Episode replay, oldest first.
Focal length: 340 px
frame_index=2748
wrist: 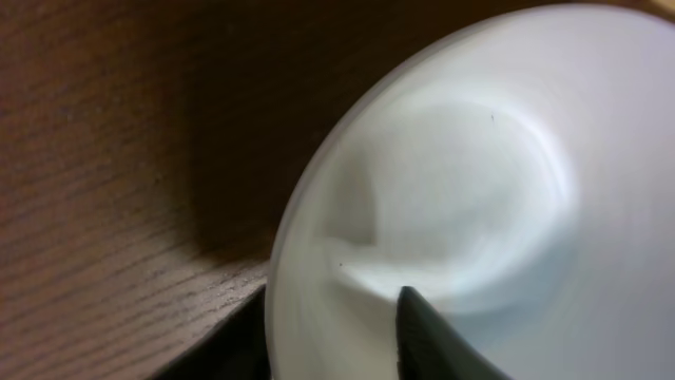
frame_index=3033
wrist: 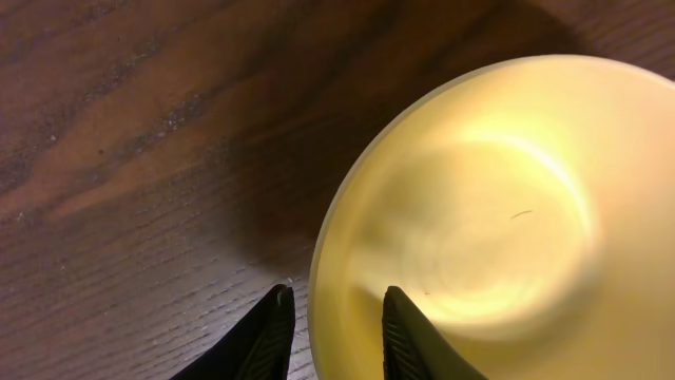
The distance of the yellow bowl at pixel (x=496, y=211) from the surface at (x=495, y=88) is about 0.045 meters.
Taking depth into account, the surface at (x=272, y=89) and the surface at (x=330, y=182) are 0.039 meters apart.
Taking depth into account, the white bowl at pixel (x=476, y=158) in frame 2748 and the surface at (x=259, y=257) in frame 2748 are 0.076 meters apart.
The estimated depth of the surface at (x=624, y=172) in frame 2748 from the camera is 0.109 meters.
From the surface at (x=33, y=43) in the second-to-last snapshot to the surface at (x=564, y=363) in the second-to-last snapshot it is 0.190 meters.
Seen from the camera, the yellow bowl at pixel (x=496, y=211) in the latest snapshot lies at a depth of 0.116 meters.
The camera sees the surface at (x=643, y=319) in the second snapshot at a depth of 0.103 meters.
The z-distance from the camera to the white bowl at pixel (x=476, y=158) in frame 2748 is 0.107 meters.
